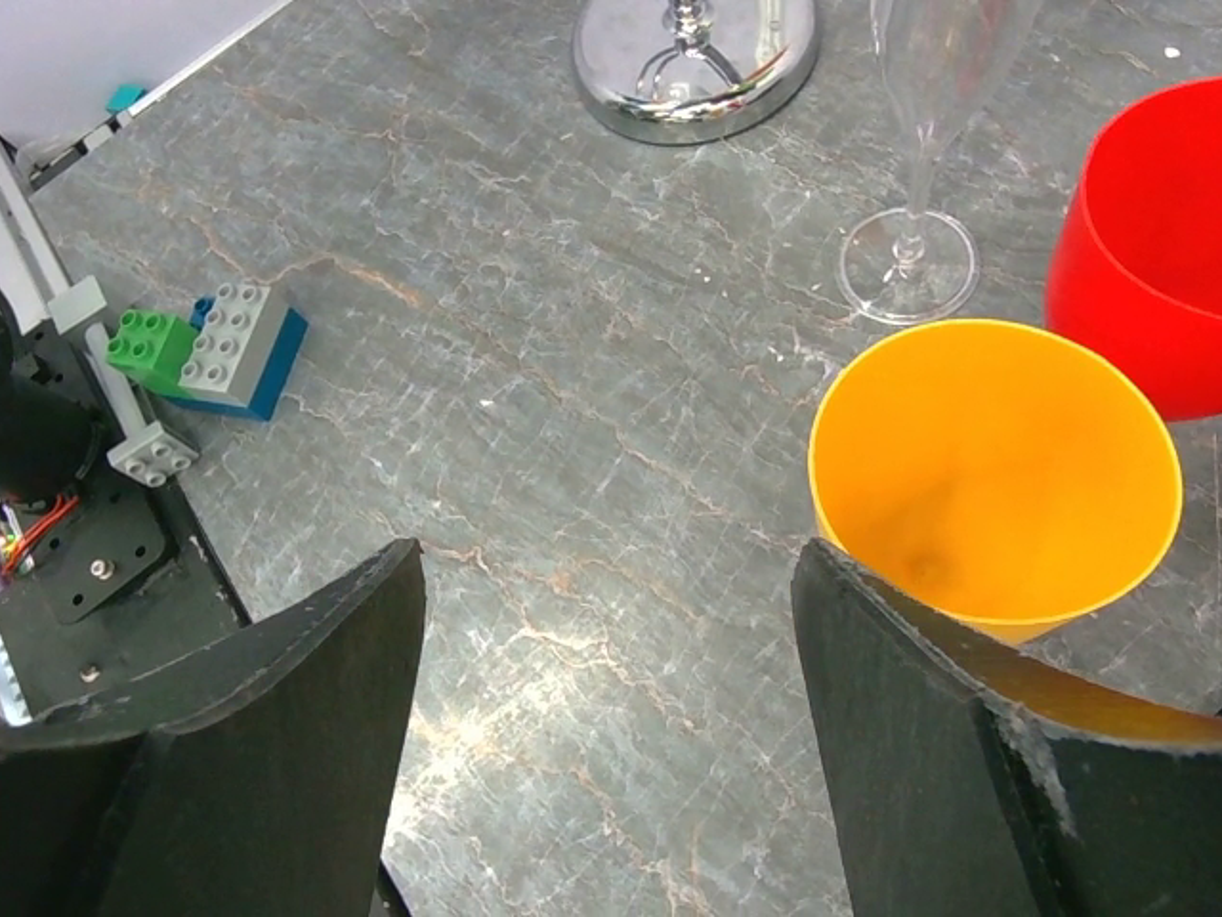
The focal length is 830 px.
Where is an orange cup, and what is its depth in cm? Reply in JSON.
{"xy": [993, 469], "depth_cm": 25.9}
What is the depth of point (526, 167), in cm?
48.6
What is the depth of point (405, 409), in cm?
44.1
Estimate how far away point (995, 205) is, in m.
0.41
